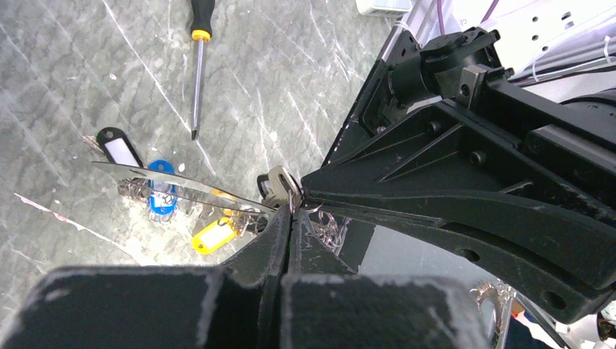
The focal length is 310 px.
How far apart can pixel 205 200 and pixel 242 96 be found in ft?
0.38

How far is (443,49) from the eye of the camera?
0.37m

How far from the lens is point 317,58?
400 mm

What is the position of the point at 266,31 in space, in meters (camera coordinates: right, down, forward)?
(-0.046, -0.166, 0.358)

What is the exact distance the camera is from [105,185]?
25.7 cm

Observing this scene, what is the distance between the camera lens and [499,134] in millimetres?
133

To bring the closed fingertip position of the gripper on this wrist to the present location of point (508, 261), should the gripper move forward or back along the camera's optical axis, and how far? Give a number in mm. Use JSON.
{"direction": "back", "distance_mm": 24}

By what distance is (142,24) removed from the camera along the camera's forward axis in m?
0.28

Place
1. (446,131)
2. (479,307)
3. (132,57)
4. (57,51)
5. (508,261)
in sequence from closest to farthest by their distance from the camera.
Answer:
(508,261) → (446,131) → (57,51) → (132,57) → (479,307)

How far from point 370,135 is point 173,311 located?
1.412 feet

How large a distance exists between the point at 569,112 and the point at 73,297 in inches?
6.33

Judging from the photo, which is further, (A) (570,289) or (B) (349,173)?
(B) (349,173)

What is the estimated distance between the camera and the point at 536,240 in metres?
0.11

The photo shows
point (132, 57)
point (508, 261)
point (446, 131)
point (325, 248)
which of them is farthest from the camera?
point (132, 57)

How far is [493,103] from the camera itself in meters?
0.14

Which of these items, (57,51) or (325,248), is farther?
(57,51)

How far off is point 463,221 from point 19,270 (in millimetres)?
291

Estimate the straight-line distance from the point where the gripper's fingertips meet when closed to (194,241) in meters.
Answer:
0.18

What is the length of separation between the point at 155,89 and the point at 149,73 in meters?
0.01

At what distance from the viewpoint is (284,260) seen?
0.09 metres

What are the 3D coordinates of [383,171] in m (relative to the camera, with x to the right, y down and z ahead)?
(0.037, -0.002, 0.153)

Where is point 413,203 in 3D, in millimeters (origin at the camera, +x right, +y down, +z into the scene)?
(46, 12, 135)

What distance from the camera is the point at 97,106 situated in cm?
25.8

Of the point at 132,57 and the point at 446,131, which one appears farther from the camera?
the point at 132,57

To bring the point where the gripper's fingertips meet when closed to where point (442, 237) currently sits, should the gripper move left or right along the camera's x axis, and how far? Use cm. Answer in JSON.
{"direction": "right", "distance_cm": 6.6}

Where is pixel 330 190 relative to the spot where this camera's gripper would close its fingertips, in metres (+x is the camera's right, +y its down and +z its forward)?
(0.017, -0.011, 0.000)
